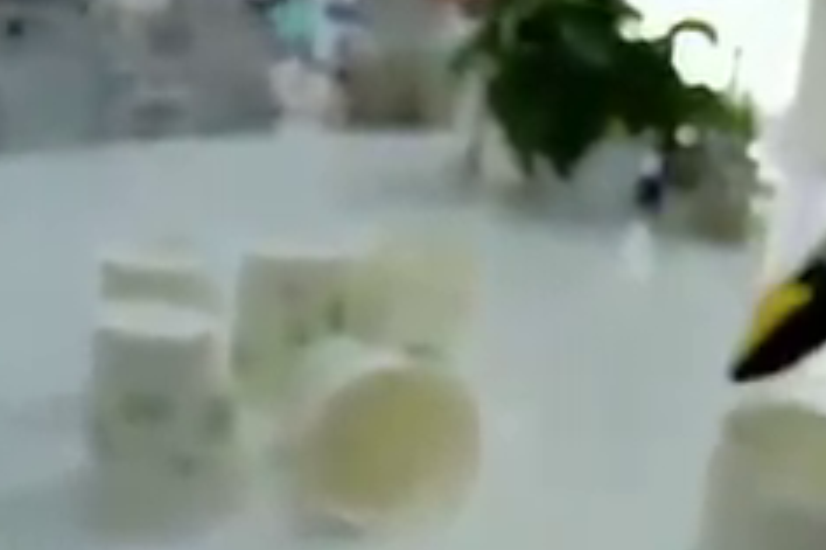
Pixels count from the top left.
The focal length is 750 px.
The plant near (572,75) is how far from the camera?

85.0 centimetres

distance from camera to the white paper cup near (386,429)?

30.0 centimetres

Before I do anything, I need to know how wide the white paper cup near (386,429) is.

8.0 centimetres

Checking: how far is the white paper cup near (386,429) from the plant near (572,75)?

67.0 centimetres

